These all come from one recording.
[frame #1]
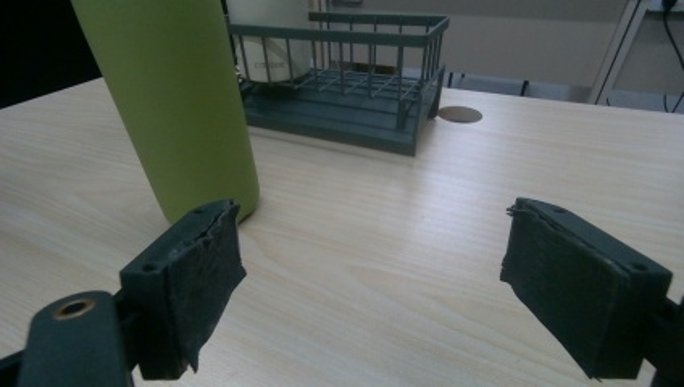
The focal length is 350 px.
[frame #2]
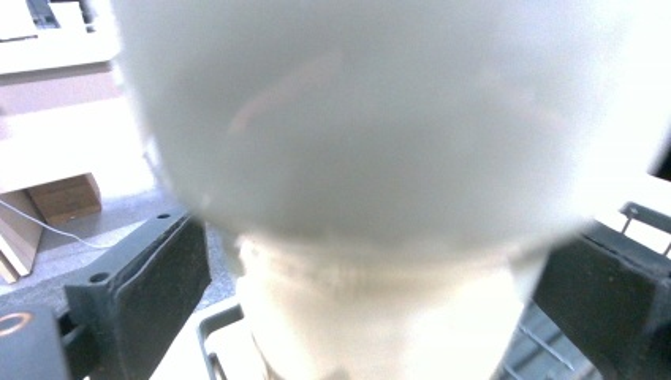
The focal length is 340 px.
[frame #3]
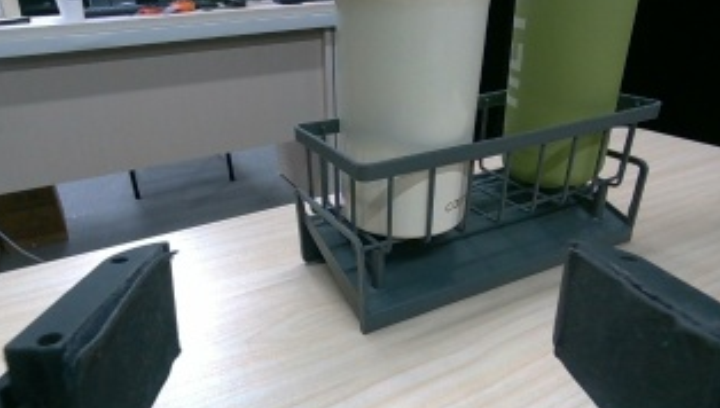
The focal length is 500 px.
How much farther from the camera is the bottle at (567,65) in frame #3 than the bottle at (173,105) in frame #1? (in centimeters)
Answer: 13.6 centimeters.
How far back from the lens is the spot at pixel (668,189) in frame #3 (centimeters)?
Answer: ~49.2 centimeters.
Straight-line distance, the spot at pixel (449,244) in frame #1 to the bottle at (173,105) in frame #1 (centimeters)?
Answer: ~18.7 centimeters.
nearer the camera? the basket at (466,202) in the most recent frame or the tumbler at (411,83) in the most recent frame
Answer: The tumbler.
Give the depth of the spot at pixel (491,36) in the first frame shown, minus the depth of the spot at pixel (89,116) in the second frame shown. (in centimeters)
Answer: 29.1 centimeters.
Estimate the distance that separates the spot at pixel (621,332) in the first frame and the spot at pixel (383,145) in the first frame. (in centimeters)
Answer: ~27.7 centimeters.
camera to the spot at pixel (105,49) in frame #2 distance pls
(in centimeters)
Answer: ~103.3 centimeters.
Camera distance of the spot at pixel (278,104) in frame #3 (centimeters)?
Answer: ~163.2 centimeters.
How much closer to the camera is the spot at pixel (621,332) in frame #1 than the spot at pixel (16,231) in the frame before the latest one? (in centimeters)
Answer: 116.6 centimeters.
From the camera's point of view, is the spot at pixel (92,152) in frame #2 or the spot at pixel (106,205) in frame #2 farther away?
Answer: The spot at pixel (106,205) in frame #2.
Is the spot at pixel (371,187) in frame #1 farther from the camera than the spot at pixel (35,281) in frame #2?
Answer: No.
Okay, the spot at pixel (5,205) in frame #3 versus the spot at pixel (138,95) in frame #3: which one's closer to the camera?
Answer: The spot at pixel (138,95) in frame #3.
